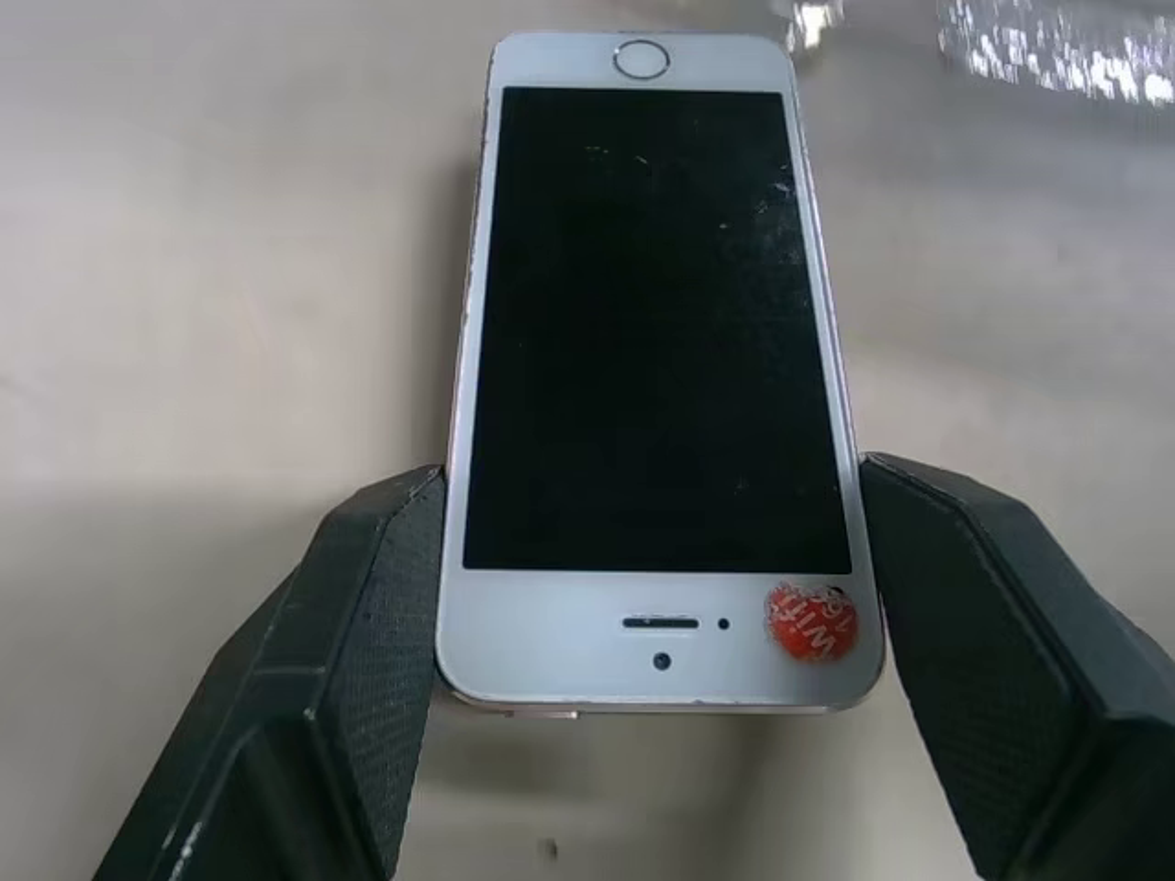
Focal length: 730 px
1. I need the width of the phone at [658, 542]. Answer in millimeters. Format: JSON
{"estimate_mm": 57}
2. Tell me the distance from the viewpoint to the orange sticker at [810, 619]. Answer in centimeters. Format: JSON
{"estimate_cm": 9.0}
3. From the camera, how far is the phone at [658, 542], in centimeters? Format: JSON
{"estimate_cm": 9.7}
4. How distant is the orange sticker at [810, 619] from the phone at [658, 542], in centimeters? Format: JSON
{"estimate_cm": 2.2}
